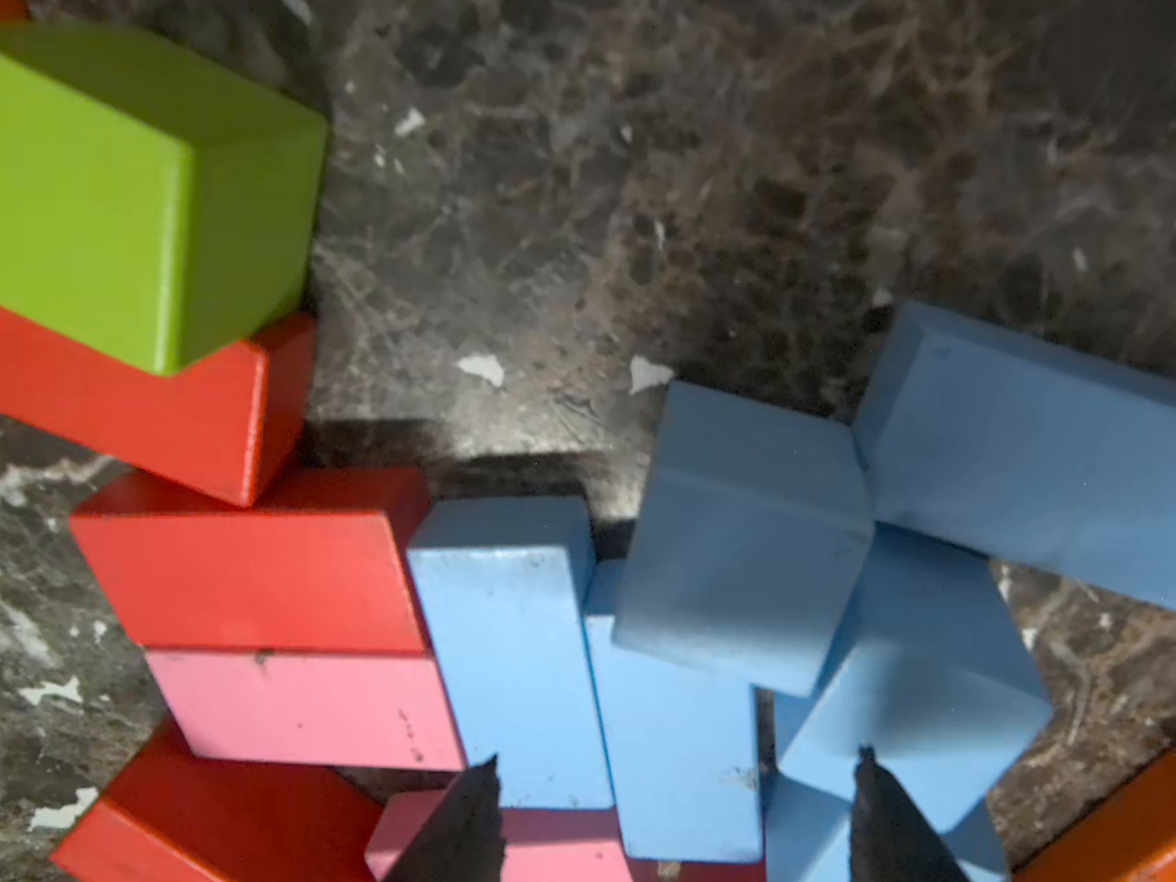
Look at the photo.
The light blue block @ (755, 526) stays put; if you carried the pink brick @ (259, 705) there, would you move it right or left across the image?
right

Suppose the fingers open to 40 millimetres. Is the light blue block @ (755, 526) too wide to slip between them?
nope

If the robot picked up the lime-green cube @ (130, 169) and set it down at the pink brick @ (259, 705), would the object move farther from the camera or closer to the camera?
farther

To get the pink brick @ (259, 705) to the light blue block @ (755, 526), which way does it have to go in the frame: down or up?
up

With the lime-green cube @ (130, 169) as the goal, is the required motion of the light blue block @ (755, 526) to the left or to the right in the image?
left

